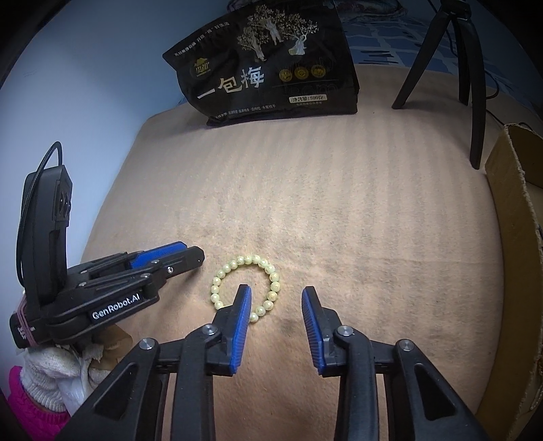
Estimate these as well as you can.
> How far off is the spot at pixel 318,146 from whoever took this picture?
About 0.200 m.
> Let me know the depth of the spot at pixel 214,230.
About 0.205 m.
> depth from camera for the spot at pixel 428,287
About 0.114 m.
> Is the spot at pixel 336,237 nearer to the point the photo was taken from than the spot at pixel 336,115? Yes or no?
Yes.
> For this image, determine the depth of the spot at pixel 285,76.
About 0.193 m.
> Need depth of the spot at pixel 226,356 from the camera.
About 0.067 m.
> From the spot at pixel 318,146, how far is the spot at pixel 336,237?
About 0.105 m.
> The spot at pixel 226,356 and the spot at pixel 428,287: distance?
About 0.135 m.
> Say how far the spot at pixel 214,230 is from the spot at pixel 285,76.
About 0.195 m.
